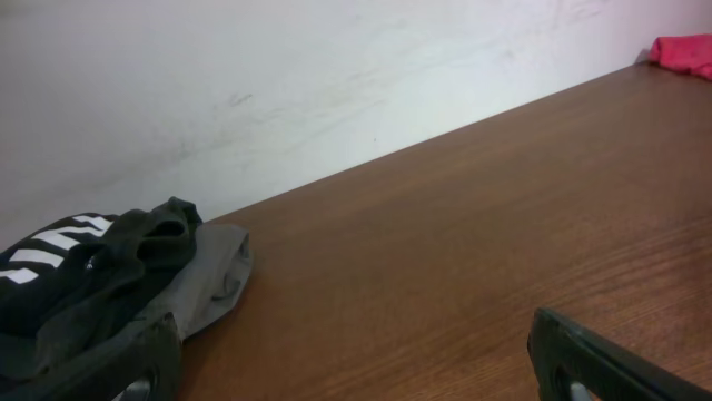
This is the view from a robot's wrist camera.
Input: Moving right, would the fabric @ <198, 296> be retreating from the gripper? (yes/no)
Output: no
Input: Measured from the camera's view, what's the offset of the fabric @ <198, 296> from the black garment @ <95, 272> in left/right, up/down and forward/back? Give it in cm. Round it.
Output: right 7cm, down 3cm, forward 4cm
